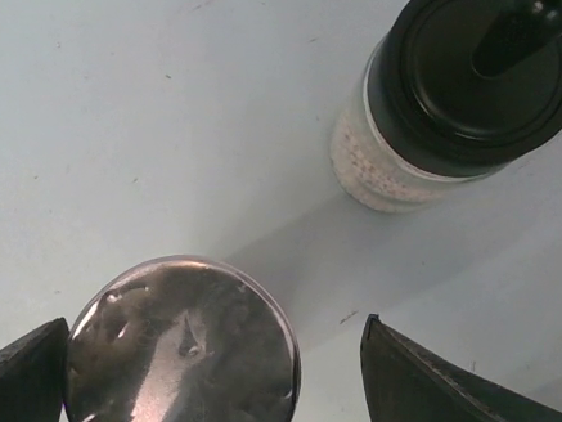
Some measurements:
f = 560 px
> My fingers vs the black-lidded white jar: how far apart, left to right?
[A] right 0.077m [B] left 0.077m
[A] right 0.077m
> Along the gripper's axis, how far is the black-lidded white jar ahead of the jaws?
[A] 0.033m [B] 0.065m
[B] 0.065m
